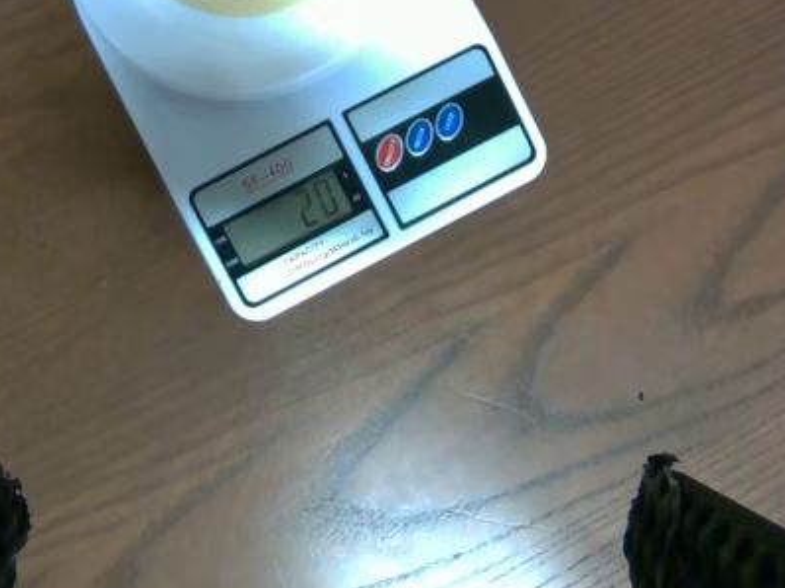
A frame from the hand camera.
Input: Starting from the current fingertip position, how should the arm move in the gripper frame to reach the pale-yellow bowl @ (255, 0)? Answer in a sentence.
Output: To touch the pale-yellow bowl, the robot must shift its gripper 2.7 cm to the left, 6.2 cm up and 17.3 cm forward.
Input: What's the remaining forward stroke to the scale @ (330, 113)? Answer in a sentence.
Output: In the pointing direction, the distance still to close between the jaws and the scale is 20.1 cm.
